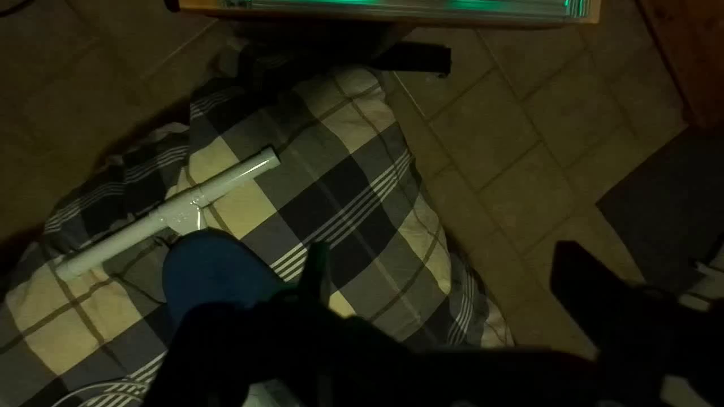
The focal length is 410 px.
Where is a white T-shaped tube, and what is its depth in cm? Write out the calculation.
Pixel: (175, 210)
Endpoints: (59, 277), (279, 164)
Size in pixels = √((279 − 59)² + (277 − 164)²) = 247 px
Actual size ≈ 35.1 cm
Distance = focal length × actual size ÷ size in pixels = 410 × 35.1 ÷ 247 = 58.3 cm
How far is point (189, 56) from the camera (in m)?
1.13
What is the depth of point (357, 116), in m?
0.72
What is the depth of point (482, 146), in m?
1.38
